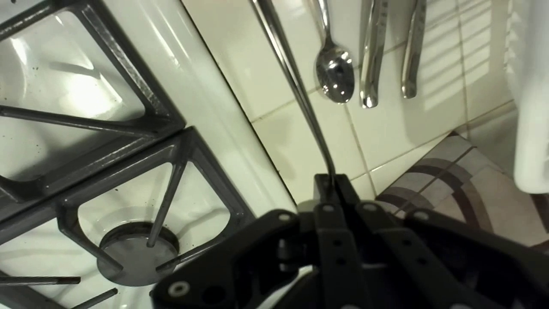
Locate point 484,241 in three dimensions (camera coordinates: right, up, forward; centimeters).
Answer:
(6.9, -2.8, 10.4)

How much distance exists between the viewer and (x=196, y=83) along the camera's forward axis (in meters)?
0.247

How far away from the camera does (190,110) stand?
260 mm

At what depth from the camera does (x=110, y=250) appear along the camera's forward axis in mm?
323

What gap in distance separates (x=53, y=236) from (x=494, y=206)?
407 millimetres

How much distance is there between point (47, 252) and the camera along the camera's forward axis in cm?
32.0

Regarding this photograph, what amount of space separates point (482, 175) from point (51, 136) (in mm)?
379

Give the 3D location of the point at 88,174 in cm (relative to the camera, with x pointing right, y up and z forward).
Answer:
(-15.9, -1.5, 26.6)

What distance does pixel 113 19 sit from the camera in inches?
8.43

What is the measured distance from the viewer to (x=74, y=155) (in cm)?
28.1

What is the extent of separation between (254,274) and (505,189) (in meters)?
0.255

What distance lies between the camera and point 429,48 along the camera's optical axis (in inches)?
10.64

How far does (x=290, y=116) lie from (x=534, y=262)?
205 mm

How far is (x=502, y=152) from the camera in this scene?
355 millimetres

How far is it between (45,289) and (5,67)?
242 mm

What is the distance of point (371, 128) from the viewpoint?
301mm

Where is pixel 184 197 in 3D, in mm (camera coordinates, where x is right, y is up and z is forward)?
(-96, -42, 325)

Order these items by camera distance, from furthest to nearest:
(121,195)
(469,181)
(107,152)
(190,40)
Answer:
1. (121,195)
2. (469,181)
3. (107,152)
4. (190,40)

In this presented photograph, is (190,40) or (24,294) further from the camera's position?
(24,294)

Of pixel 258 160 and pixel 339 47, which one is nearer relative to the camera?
pixel 339 47

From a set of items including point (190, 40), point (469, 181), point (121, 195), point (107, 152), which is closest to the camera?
point (190, 40)

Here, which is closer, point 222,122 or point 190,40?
point 190,40

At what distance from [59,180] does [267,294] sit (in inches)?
9.24
